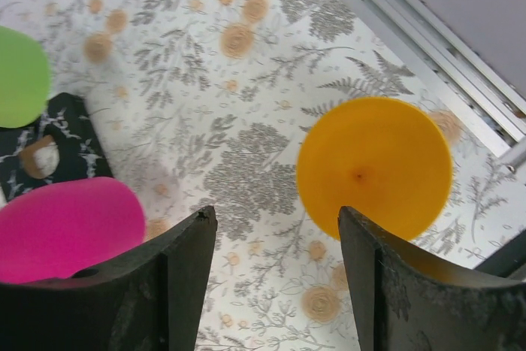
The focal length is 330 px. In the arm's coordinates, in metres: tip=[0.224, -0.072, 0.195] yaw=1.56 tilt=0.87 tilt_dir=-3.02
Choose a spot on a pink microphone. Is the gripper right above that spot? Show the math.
Pink microphone: pixel (72, 223)
Where the gripper would land: (307, 189)
Gap right in the picture ≈ -0.154 m
Gap up in the picture ≈ -0.017 m
Picture right, in the arm's axes = (cos(yaw), sin(yaw)) = (cos(1.56), sin(1.56)) = (0.011, 1.000)
Picture up, in the arm's axes = (-sin(yaw), cos(yaw)) = (-1.000, 0.011)
Move = gap right · picture right + gap up · picture up = -0.154 · (0.011, 1.000) + (-0.017) · (-1.000, 0.011) = (0.015, -0.154) m
Goal = tip + move = (0.224, -0.072) + (0.015, -0.154) = (0.239, -0.226) m
Distance to move = √(0.015² + (-0.154)²) = 0.155 m
Lined up (within 0.02 m)? 0.155 ≥ 0.02, so no
